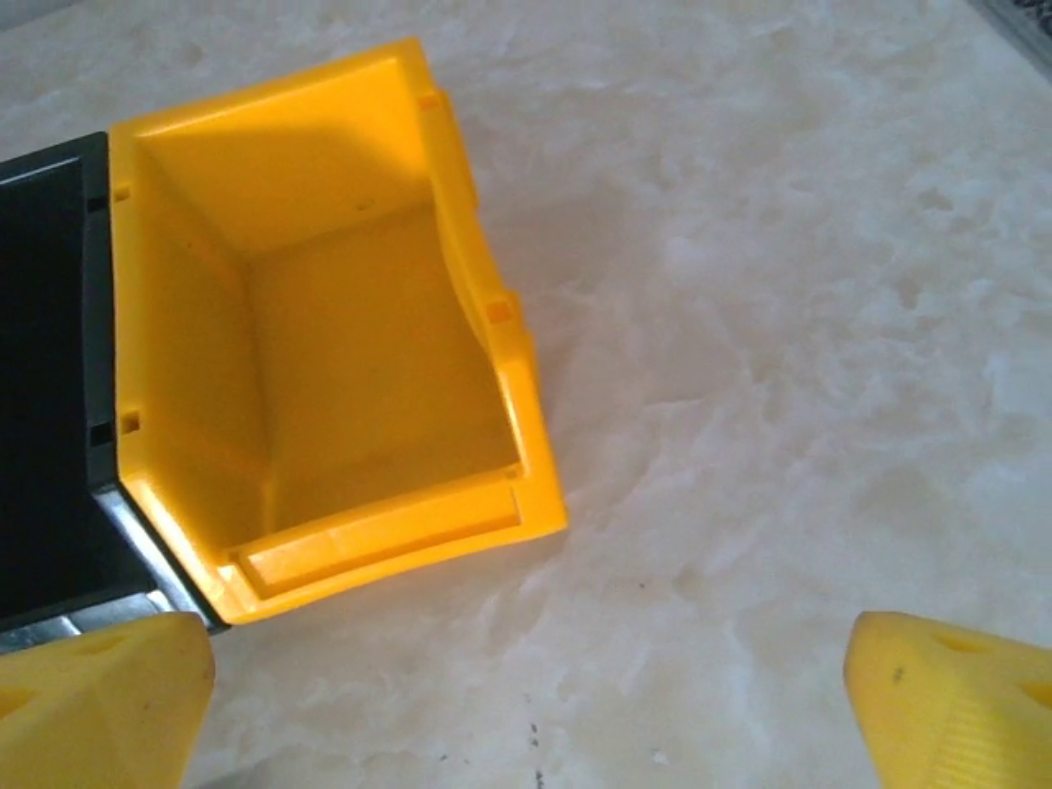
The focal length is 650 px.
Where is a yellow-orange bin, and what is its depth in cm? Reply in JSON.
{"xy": [331, 419], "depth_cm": 26.6}
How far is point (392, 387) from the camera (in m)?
0.269
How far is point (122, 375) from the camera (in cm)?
19.6
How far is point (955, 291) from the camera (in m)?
0.260
